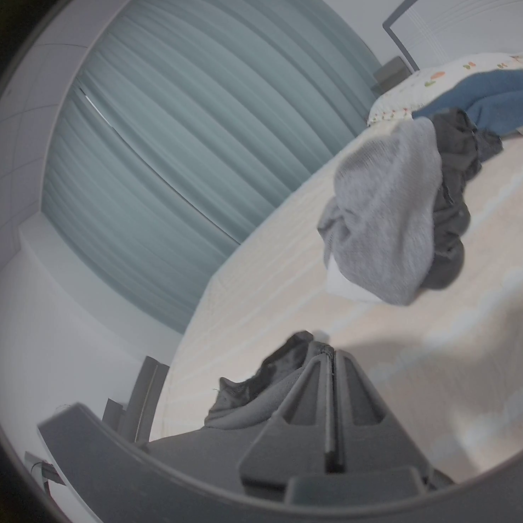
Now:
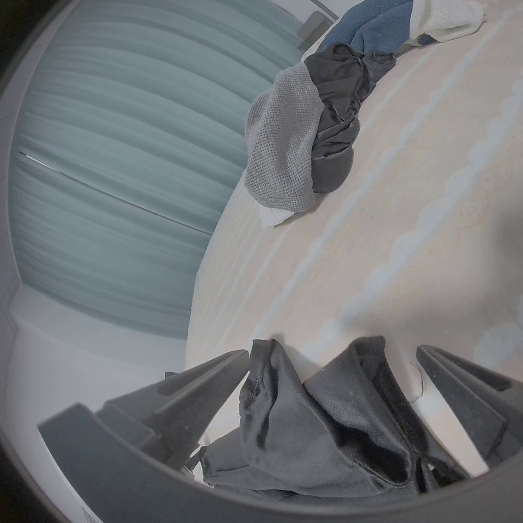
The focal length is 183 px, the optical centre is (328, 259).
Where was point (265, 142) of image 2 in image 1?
[387, 215]
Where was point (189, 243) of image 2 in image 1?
[213, 245]
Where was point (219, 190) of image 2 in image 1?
[259, 203]
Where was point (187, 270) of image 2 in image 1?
[203, 268]
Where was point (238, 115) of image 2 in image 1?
[297, 136]
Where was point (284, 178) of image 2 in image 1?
[397, 267]
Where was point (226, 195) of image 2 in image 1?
[265, 210]
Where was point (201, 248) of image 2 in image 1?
[223, 253]
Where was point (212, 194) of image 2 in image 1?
[252, 205]
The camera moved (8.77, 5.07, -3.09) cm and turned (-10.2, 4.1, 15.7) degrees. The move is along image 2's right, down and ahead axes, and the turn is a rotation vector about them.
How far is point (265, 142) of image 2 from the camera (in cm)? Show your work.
Match in image 1: (387, 215)
Lens distortion: too large to triangulate
Estimated depth ≈ 16.3 cm
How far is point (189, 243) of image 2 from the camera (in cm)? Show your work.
Match in image 1: (213, 245)
Lens distortion: too large to triangulate
Estimated depth ≈ 133.2 cm
